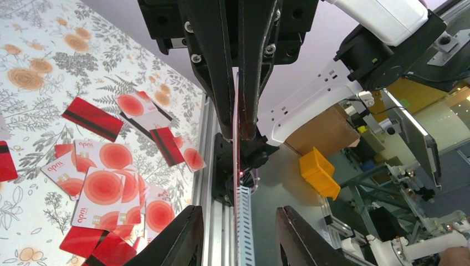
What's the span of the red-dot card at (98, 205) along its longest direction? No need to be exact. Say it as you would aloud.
Eighty-five millimetres

